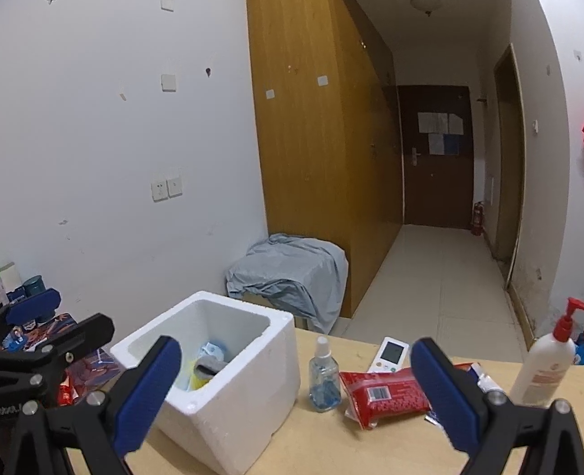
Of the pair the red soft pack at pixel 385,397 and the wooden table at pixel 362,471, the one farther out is the red soft pack.
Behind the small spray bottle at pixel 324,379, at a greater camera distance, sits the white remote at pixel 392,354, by 9 centimetres.
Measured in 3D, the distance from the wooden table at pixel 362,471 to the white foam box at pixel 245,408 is 17 centimetres.
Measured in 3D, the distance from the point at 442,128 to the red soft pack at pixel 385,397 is 388 centimetres.
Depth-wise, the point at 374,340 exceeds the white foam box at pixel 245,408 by 130 centimetres.
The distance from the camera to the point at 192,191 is 133 centimetres.
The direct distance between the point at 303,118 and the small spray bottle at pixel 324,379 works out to 152 centimetres.
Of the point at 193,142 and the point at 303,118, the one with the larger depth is the point at 303,118.
